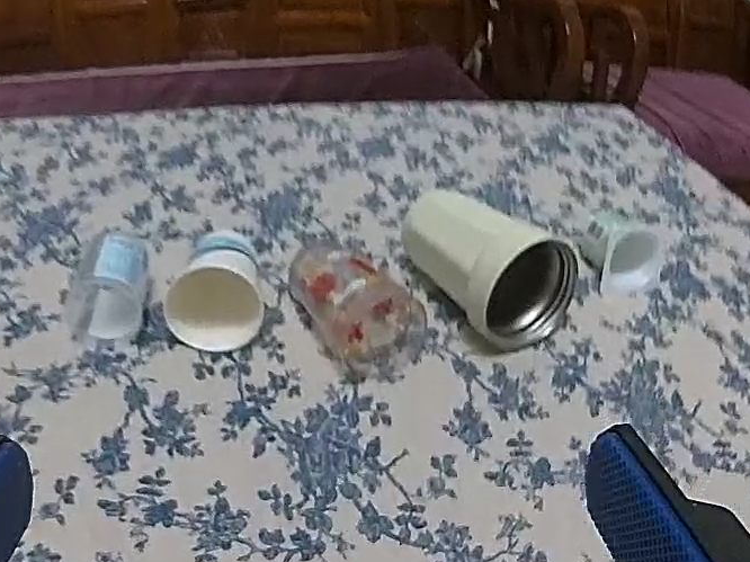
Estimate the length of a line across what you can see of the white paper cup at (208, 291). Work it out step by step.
Physical size ≈ 6.6 cm
Opposite edges: (167, 291), (260, 291)
Size in the image = 260 − 167 = 93 px
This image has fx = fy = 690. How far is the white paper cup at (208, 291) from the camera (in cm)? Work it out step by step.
Distance = focal length × physical size ÷ size in the image = 690 × 6.6 ÷ 93 = 49.0 cm
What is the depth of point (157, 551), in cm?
34.7
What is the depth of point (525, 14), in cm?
116.0
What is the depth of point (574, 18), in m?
1.003
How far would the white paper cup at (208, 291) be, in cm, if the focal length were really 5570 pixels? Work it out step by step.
Distance = focal length × physical size ÷ size in the image = 5570 × 6.6 ÷ 93 = 395.3 cm
